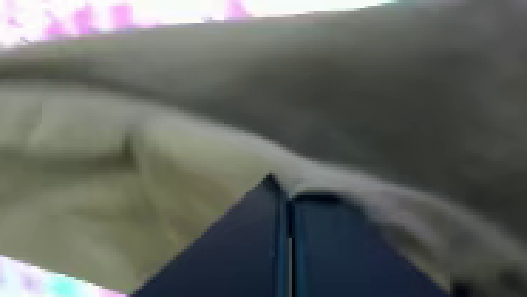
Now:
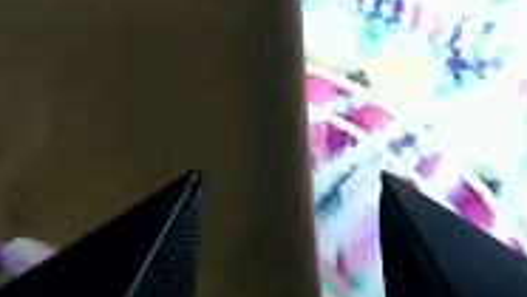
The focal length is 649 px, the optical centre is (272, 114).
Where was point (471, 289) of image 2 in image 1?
on the gripper
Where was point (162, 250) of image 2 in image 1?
on the gripper
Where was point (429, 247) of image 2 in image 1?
on the gripper
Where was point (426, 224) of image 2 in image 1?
on the gripper
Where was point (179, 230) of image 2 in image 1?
on the gripper
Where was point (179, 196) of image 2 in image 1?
on the gripper
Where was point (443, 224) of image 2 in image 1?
on the gripper
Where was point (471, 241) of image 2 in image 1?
on the gripper
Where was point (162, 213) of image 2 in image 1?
on the gripper
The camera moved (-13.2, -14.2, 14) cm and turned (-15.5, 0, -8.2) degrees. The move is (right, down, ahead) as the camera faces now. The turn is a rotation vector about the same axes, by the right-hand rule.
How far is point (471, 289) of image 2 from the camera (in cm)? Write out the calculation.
In image 1: it moves with the camera, so can't triangulate
Estimated depth ≈ 10.6 cm
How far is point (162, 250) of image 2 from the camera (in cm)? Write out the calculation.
In image 1: it moves with the camera, so can't triangulate
Estimated depth ≈ 12.9 cm
